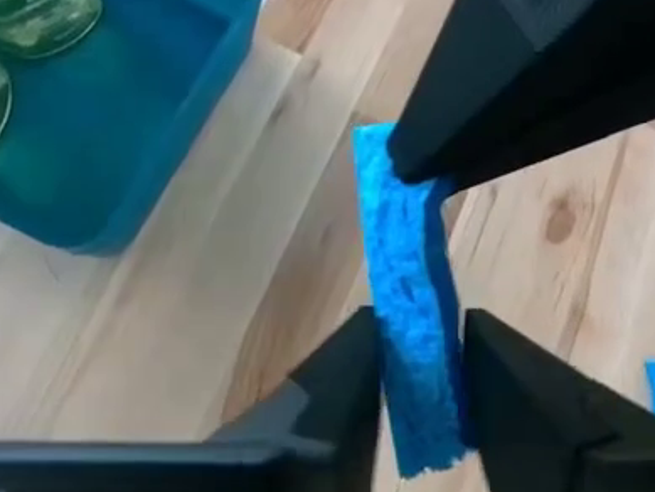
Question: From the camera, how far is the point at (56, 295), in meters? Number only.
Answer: 0.303

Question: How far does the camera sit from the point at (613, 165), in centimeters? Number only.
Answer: 35.9

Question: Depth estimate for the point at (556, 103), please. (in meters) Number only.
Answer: 0.086

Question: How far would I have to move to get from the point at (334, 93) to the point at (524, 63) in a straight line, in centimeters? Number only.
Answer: 27.8

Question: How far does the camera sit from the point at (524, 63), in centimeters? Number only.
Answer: 7.9

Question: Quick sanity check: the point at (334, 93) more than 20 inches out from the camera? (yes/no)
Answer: No

